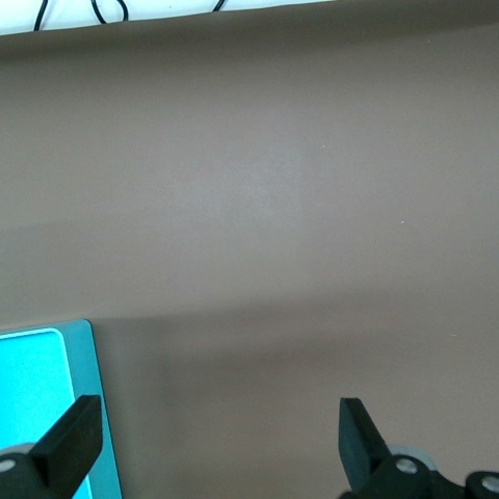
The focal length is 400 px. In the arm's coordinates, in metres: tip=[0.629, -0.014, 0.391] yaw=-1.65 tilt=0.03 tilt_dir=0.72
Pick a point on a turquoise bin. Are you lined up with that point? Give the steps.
Turquoise bin: at (79, 355)
Where the gripper would land: (246, 279)
Offset right in the picture ≈ -0.209 m
Offset up in the picture ≈ -0.082 m
Picture right, in the arm's axes = (cos(yaw), sin(yaw)) = (cos(-1.65), sin(-1.65)) = (-0.079, -0.997)
Picture up, in the arm's axes = (-sin(yaw), cos(yaw)) = (0.997, -0.079)
Move = offset right · picture right + offset up · picture up = -0.209 · (-0.079, -0.997) + (-0.082) · (0.997, -0.079) = (-0.065, 0.215) m
New position = tip + move = (0.629, -0.014) + (-0.065, 0.215) = (0.564, 0.201) m
Length of the move = √((-0.065)² + 0.215²) = 0.225 m
Lined up (within 0.02 m)? 0.225 ≥ 0.02, so no
